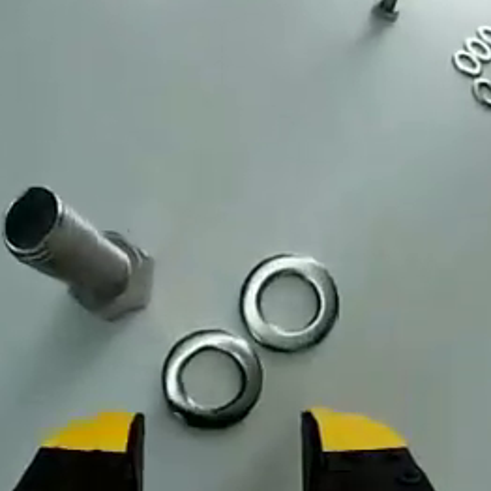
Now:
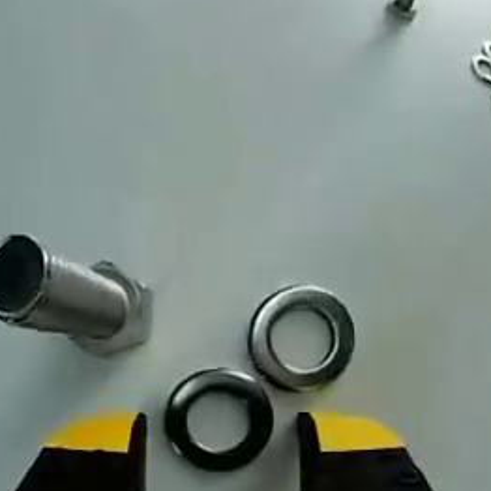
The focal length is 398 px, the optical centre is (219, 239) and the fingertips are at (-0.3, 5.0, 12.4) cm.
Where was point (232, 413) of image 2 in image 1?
[224, 371]
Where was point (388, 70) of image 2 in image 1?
[373, 65]
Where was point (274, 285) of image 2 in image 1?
[264, 254]
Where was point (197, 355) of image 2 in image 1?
[193, 317]
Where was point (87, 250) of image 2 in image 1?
[96, 225]
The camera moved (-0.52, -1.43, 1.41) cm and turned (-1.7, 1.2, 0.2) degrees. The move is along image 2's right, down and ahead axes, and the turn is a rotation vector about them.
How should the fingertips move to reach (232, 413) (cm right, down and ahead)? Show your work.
In image 1: (224, 371)
Lens distortion: too large to triangulate
Estimated depth ≈ 12.4 cm
Right of the camera ≈ 0.4 cm
Down from the camera ≈ 5.8 cm
From the fingertips = (right, down, depth) - fingertips = (0.4, 5.8, 12.4) - (-0.3, 5.0, 12.4) = (0.7, 0.8, 0.0) cm
Would the fingertips close on that exact spot? yes
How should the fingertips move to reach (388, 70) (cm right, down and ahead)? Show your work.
In image 1: (373, 65)
Lens distortion: too large to triangulate
Estimated depth ≈ 16.1 cm
Right of the camera ≈ 7.9 cm
Down from the camera ≈ -7.8 cm
From the fingertips = (right, down, depth) - fingertips = (7.9, -7.8, 16.1) - (-0.3, 5.0, 12.4) = (8.2, -12.8, 3.7) cm
Would the fingertips close on that exact spot? no
